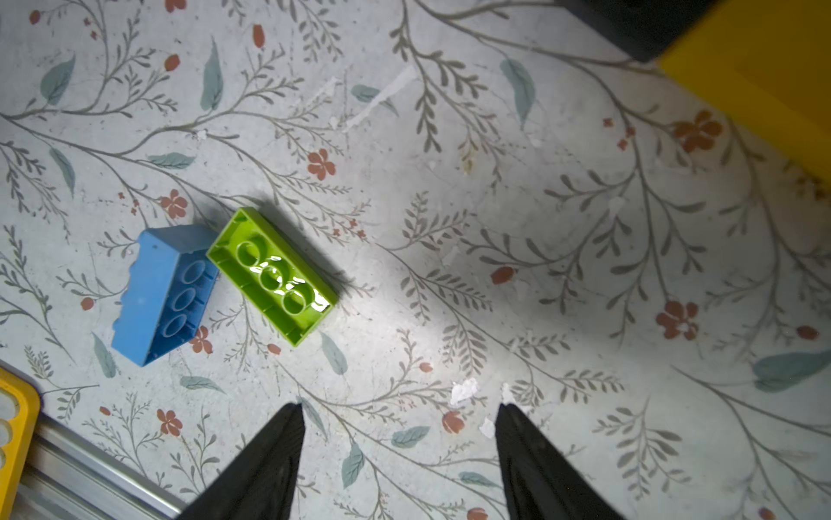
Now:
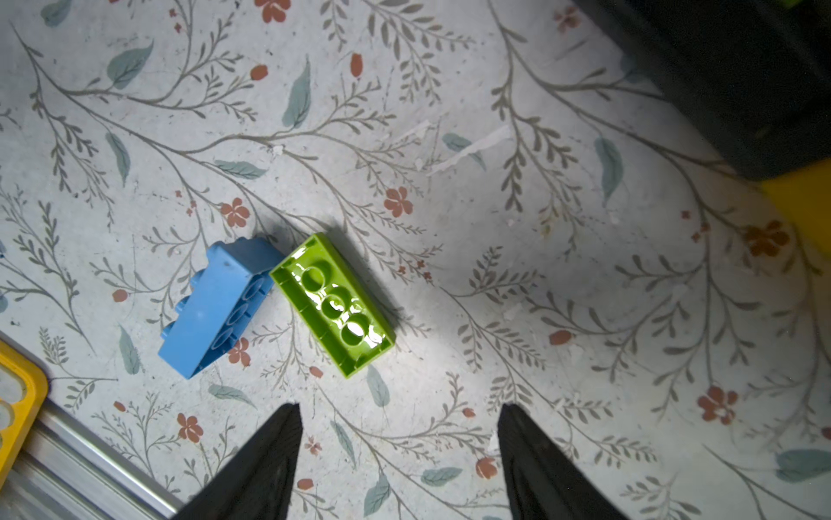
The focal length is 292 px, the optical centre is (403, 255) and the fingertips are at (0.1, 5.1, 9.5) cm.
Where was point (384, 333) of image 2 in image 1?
[326, 298]
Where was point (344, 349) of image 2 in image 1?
[292, 320]
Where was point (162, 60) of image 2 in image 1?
[85, 69]
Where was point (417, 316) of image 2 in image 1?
[359, 277]
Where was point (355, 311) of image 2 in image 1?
[299, 281]
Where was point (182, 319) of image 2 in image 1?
[126, 309]
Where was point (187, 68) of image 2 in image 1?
[108, 72]
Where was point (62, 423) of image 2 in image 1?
[59, 434]
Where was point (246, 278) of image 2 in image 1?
[175, 257]
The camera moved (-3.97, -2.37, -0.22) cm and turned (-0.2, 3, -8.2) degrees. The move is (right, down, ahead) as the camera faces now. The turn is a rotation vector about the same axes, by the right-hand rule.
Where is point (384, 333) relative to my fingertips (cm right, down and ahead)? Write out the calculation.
Match in image 1: (326, 298)
Lens distortion: small
Corrected for the turn = (326, 298) rotated by (0.2, -3, 8.2) degrees = (304, 285)
Shift in x = 304 − 384 = -80 px
Pixels from centre = 304 − 403 = -99 px
Depth = (focal length × move right − pixels from centre × move ahead) / shift = (292 × (-3.97) − (-99) × (-0.22)) / (-80) = (-1159.24 − 21.78) / (-80) = -1181.02 / (-80) = 14.8 cm
Right of the camera ≈ -1.0 cm
Down from the camera ≈ 3.7 cm
Offset = (right, down, depth) − fingertips = (-1.0, 3.7, 14.8) − (0.1, 5.1, 9.5) = (-1.1, -1.4, 5.3) cm
If I closed now, would that point be between the fingertips? no
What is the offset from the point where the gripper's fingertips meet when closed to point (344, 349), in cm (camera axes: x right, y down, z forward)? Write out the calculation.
Match in image 1: (292, 320)
Lens distortion: small
Corrected for the turn = (292, 320) rotated by (0.2, -3, 8.2) degrees = (266, 302)
Shift in x = 266 − 344 = -78 px
Pixels from centre = 266 − 403 = -137 px
Depth = (focal length × move right − pixels from centre × move ahead) / shift = (292 × (-3.97) − (-137) × (-0.22)) / (-78) = (-1159.24 − 30.14) / (-78) = -1189.38 / (-78) = 15.2 cm
Right of the camera ≈ -3.1 cm
Down from the camera ≈ 4.6 cm
Offset = (right, down, depth) − fingertips = (-3.1, 4.6, 15.2) − (0.1, 5.1, 9.5) = (-3.2, -0.5, 5.7) cm
If I closed now, would that point be between the fingertips? no
